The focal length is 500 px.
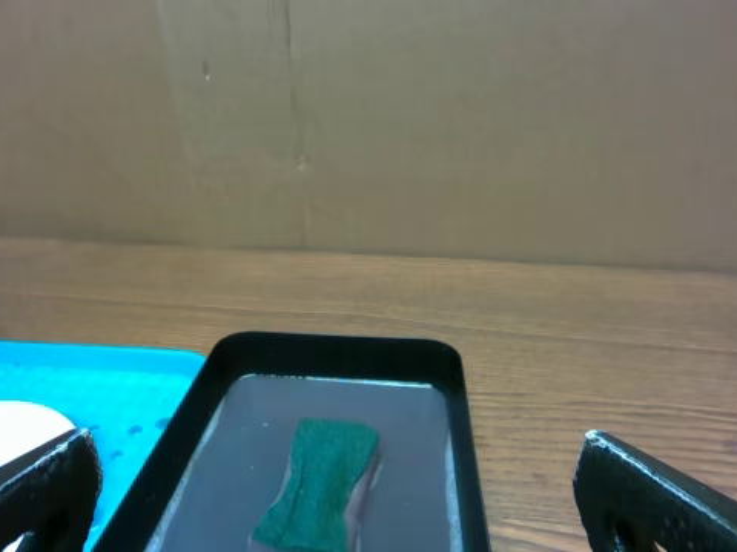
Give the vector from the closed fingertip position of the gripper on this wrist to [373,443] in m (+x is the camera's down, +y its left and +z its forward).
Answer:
(0.069, -0.010, 0.214)

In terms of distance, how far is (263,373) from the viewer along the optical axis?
0.402 m

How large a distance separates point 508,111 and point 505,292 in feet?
0.634

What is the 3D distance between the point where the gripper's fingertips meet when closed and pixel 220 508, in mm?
235

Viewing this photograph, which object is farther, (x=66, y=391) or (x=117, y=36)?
(x=117, y=36)

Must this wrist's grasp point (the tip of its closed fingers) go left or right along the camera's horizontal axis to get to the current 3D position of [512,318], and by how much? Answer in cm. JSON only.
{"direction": "right", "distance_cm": 14.7}

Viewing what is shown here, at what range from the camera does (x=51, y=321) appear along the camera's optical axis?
0.490m

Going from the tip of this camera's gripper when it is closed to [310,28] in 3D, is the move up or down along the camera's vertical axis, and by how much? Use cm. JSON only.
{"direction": "up", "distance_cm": 29.8}

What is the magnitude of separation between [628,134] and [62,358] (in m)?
0.593

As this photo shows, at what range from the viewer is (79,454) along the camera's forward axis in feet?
0.280

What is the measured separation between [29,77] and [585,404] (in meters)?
0.712

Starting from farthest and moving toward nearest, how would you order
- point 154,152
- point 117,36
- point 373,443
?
point 154,152, point 117,36, point 373,443

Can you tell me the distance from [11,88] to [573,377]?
727mm

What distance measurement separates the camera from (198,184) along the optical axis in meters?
0.625

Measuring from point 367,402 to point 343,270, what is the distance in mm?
244

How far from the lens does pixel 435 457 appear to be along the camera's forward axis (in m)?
0.330

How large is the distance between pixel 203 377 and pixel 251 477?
8.2 cm

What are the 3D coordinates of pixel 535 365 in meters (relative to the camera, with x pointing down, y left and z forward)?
(0.076, -0.140, 0.430)

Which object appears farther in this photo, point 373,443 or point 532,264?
point 532,264

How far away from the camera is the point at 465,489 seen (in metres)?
0.293

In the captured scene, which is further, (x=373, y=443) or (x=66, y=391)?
(x=66, y=391)

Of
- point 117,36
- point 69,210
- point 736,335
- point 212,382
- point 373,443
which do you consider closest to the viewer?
point 373,443

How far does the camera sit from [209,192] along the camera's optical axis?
629mm

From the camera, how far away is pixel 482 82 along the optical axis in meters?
0.528

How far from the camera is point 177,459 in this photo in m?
0.305

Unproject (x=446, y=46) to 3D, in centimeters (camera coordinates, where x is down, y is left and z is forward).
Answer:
(-23.6, -7.9, 51.6)

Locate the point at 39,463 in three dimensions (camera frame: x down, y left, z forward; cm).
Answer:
(2.9, 5.1, 7.4)
